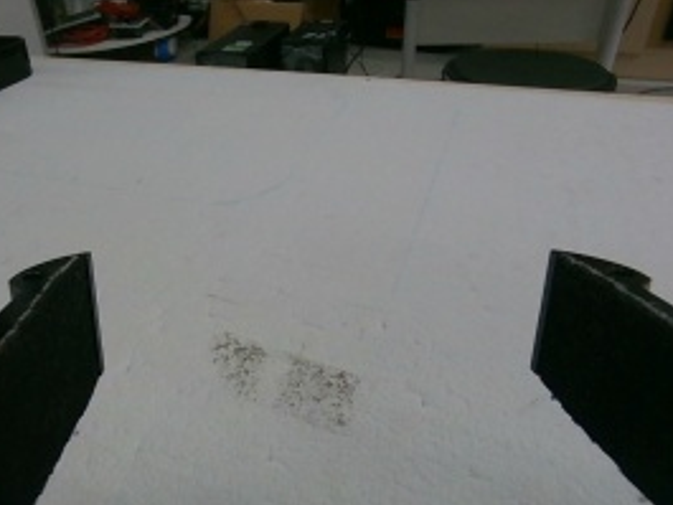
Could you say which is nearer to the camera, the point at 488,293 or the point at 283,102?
the point at 488,293

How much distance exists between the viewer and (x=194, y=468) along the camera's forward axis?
0.477ft

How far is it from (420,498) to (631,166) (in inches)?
8.79

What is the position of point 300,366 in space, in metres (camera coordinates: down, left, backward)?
(0.037, 0.012, -0.178)

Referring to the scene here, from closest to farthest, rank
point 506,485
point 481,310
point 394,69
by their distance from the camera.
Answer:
point 506,485 < point 481,310 < point 394,69

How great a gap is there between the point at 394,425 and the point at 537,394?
0.144 feet

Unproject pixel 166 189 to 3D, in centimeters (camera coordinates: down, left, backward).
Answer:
(-3.3, 8.8, -27.8)

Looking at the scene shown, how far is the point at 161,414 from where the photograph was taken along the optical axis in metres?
0.16

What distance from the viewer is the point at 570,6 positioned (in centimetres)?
174.6

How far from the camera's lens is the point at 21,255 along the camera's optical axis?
227 mm

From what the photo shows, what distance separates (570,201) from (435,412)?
14.4 cm

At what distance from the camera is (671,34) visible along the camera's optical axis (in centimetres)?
226.7

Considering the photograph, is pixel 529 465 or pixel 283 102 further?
pixel 283 102

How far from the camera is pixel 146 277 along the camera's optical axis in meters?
0.21

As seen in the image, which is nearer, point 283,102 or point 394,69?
point 283,102

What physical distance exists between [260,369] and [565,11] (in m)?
1.88

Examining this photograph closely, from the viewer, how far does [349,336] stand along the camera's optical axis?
190 millimetres

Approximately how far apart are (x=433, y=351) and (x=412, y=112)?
0.694ft

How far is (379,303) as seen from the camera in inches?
8.04

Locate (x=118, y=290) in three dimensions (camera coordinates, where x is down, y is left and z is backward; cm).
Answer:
(1.5, 8.6, -20.8)

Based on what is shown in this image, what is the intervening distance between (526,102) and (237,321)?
26.3 cm

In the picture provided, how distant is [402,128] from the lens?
33.8cm

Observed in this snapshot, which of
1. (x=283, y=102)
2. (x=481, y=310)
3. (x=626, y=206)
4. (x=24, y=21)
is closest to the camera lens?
(x=481, y=310)
